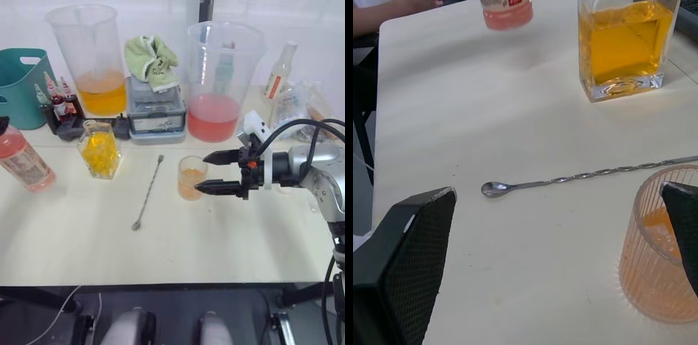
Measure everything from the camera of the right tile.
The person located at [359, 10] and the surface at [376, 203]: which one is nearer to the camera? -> The surface at [376, 203]
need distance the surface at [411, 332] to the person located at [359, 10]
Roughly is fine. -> About 99 cm
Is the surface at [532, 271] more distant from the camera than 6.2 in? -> Yes
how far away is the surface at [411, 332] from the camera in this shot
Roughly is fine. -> About 7 cm
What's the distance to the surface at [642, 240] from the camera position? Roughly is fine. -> About 16 cm
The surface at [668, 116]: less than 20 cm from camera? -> No
